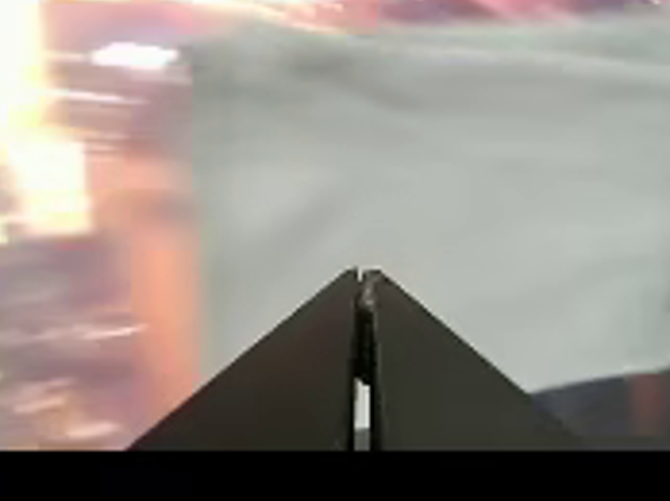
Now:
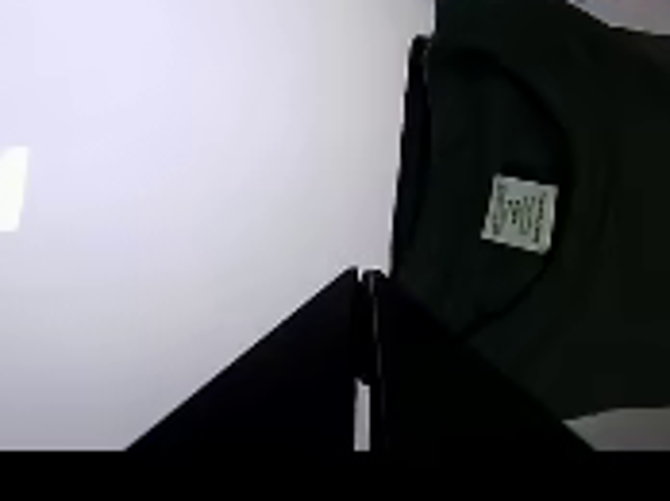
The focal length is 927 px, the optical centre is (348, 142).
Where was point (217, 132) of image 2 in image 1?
out of view
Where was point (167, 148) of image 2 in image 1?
out of view
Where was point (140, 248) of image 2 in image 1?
out of view
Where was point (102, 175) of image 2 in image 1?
out of view
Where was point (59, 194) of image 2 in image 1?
out of view
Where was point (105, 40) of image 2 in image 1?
out of view
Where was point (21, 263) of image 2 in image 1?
out of view
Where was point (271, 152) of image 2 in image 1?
out of view
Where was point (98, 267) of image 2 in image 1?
out of view
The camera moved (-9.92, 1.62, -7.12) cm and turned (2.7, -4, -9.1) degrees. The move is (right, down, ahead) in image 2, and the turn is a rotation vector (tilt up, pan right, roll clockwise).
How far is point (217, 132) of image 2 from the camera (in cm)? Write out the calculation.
In image 1: out of view, so can't triangulate
Depth by eye ≈ 40.4 cm
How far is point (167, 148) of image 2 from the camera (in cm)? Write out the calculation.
In image 1: out of view, so can't triangulate
Depth by eye ≈ 39.7 cm
